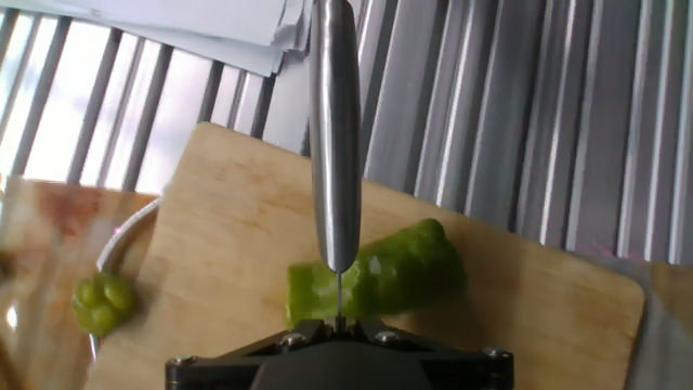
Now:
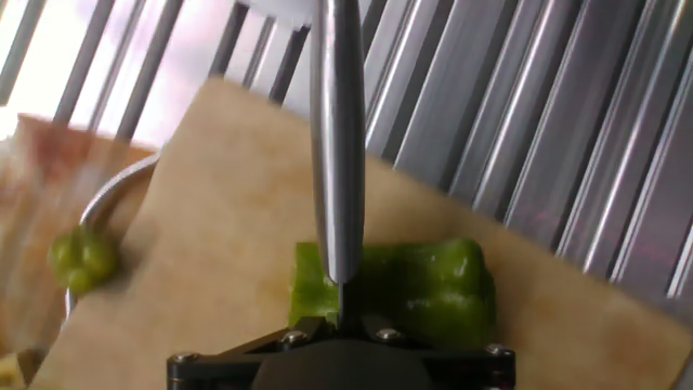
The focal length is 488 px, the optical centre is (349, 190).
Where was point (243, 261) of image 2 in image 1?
[245, 281]
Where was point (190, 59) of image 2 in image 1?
[178, 117]
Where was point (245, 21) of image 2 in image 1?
[222, 76]
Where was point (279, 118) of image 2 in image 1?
[262, 150]
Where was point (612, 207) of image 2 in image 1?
[550, 191]
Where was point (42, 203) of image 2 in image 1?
[60, 259]
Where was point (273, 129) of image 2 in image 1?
[257, 165]
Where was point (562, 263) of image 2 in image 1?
[521, 239]
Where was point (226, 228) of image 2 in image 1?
[228, 254]
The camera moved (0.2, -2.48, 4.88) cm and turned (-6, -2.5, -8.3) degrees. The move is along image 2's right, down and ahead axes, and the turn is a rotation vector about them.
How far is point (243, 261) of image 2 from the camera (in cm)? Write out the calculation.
Match in image 1: (245, 281)
Lens distortion: small
With the camera's turn undone = (245, 281) rotated by (6, 2.5, 8.3) degrees = (260, 215)
Parallax in y = 215 - 261 = -46 px
Pixels from centre = 215 - 190 = 25 px
Depth = (focal length * move down - pixels from centre * move ahead) / parallax = (488 * (-2.48) - 25 * 4.88) / (-46) = (-1210.24 - 122) / (-46) = -1332.24 / (-46) = 29.0 cm
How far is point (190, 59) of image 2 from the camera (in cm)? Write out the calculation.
Match in image 1: (178, 117)
Lens distortion: small
With the camera's turn undone = (178, 117) rotated by (6, 2.5, 8.3) degrees = (214, 42)
Parallax in x = 214 - 190 = 24 px
Pixels from centre = 214 - 349 = -135 px
Depth = (focal length * move right - pixels from centre * move ahead) / parallax = (488 * 0.2 - (-135) * 4.88) / 24 = (97.6 - (-658.8)) / 24 = 756.4 / 24 = 31.5 cm
